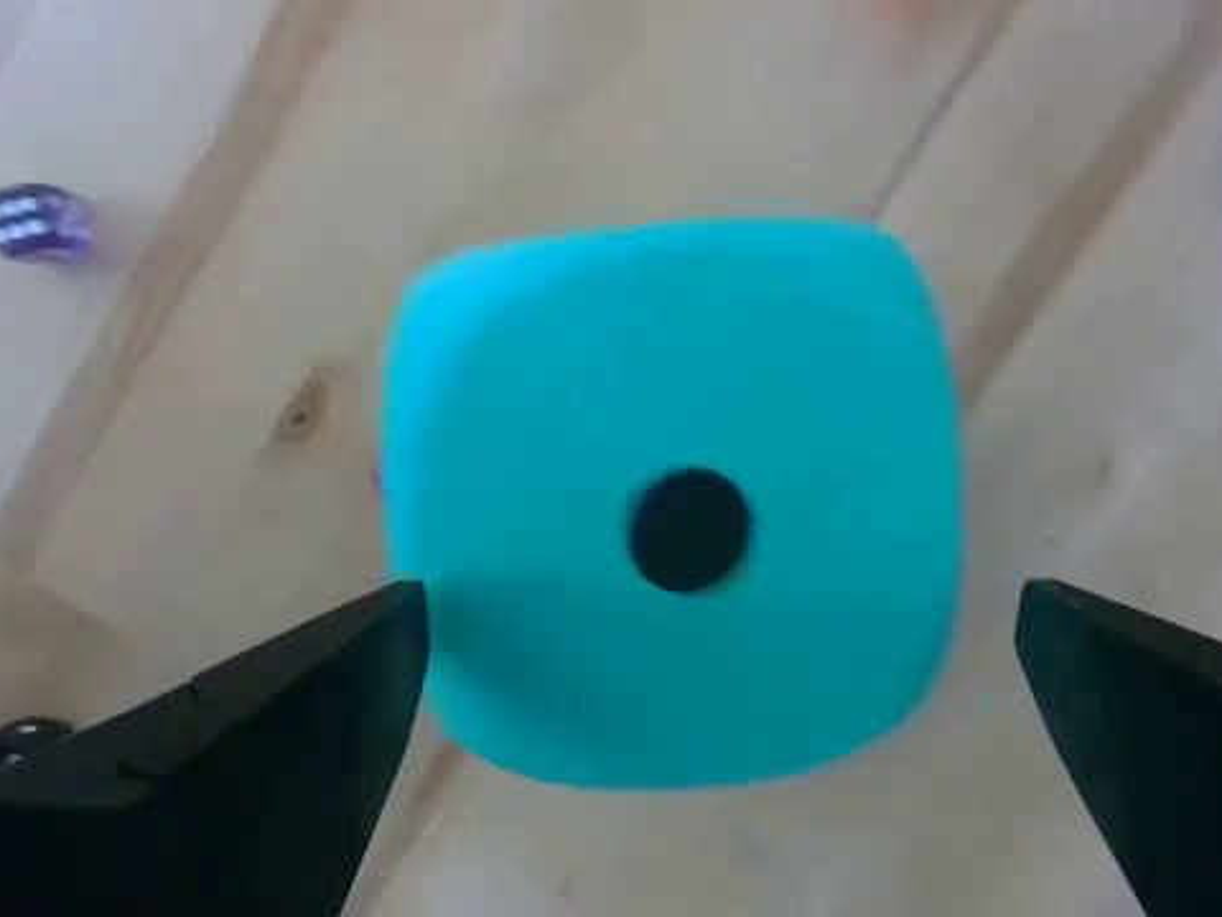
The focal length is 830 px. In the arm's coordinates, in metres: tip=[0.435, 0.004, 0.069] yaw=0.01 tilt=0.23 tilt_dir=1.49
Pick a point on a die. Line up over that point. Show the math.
Die: pixel (716, 612)
Where the gripper would land: (728, 604)
Error right in the picture ≈ -0.002 m
Error up in the picture ≈ -0.001 m
Picture right, in the arm's axes = (cos(yaw), sin(yaw)) = (cos(0.01), sin(0.01)) = (1.000, 0.010)
Picture up, in the arm's axes = (-sin(yaw), cos(yaw)) = (-0.010, 1.000)
Move = error right * picture right + error up * picture up = -0.002 * (1.000, 0.010) + (-0.001) * (-0.010, 1.000) = (-0.002, -0.001) m
New position = tip + move = (0.435, 0.004) + (-0.002, -0.001) = (0.433, 0.003) m
Distance to move = sqrt((-0.002)^2 + (-0.001)^2) = 0.002 m
Lined up to begin with (within 0.02 m)? 0.002 < 0.02, so yes
